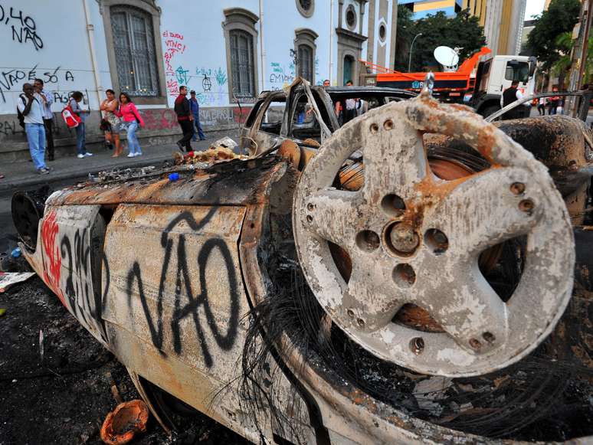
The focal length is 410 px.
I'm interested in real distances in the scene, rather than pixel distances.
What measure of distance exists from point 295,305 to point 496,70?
50.6 ft

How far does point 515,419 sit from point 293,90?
3.65 meters

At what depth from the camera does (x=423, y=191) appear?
94cm

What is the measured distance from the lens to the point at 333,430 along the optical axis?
120 centimetres

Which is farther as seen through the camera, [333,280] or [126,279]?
[126,279]

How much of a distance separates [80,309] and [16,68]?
8.85m

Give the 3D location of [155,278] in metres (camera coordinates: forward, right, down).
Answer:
(1.68, -0.58, 0.23)

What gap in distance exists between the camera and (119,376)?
2.54m

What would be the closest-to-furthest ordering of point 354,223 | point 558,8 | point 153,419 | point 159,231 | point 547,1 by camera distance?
point 354,223
point 159,231
point 153,419
point 558,8
point 547,1

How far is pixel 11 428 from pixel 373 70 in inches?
886

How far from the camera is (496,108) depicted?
13.3 metres

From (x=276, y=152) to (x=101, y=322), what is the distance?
1295mm

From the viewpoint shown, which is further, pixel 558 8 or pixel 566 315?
pixel 558 8

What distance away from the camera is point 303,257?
122 cm

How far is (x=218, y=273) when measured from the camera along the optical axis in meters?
1.45

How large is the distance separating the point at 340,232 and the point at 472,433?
62 cm

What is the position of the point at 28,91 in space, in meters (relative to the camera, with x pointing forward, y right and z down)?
(7.89, -5.19, -2.54)

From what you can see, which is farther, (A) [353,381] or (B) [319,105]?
(B) [319,105]

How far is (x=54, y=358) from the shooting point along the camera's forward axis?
106 inches

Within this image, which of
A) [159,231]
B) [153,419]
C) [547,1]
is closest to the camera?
[159,231]

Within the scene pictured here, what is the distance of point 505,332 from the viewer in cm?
86

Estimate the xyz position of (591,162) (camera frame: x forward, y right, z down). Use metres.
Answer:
(1.53, 1.11, -0.22)

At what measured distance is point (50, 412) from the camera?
7.38ft
